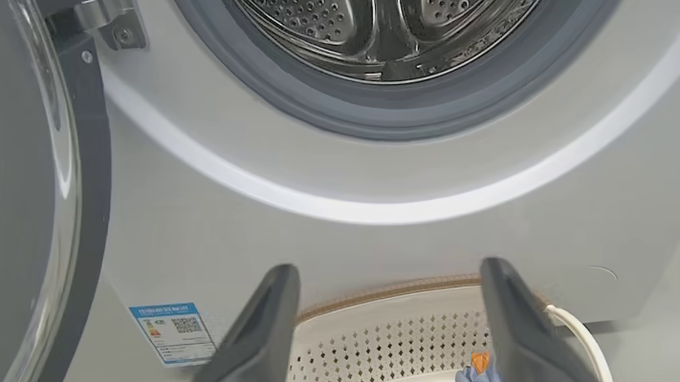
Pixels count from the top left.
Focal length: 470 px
how about pixel x=120, y=187, is it farther than 0.2 m from the camera
Return a boolean. Answer: true
Please report the distance between the lens and pixel x=251, y=163. Tell me briefly. Answer: The distance between the lens and pixel x=251, y=163 is 0.403 m.
What is the true 3D distance from pixel x=214, y=86 to pixel x=514, y=46? Tell me briefly. Answer: The distance separating pixel x=214, y=86 and pixel x=514, y=46 is roughly 0.233 m.
What's the camera's distance to pixel x=510, y=181? Tell me briefly. Answer: In camera coordinates, pixel x=510, y=181 has a depth of 0.418 m.
Depth-wise, pixel x=514, y=46 or pixel x=336, y=269: which comes first? Tell me briefly. Answer: Looking at pixel x=514, y=46 and pixel x=336, y=269, the camera sits closer to pixel x=514, y=46.
